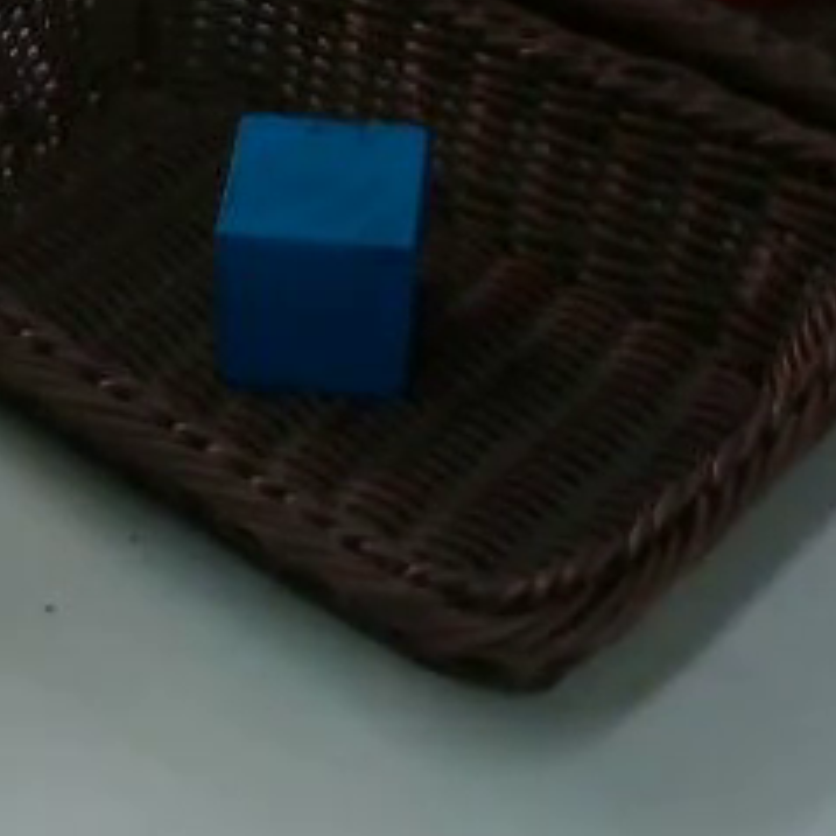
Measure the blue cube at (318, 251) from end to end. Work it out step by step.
True size ≈ 6.8 cm
Endpoints: (309, 389), (328, 121)
Size in pixels = sqrt((328 - 309)^2 + (389 - 121)^2) = 269 px
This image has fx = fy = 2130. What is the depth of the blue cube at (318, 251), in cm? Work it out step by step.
Distance = focal length * true size / size in pixels = 2130 * 6.8 / 269 = 53.8 cm
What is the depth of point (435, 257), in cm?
59.5
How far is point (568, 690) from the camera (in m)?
0.506
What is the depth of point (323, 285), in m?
0.533
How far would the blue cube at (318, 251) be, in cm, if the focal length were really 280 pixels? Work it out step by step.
Distance = focal length * true size / size in pixels = 280 * 6.8 / 269 = 7.1 cm
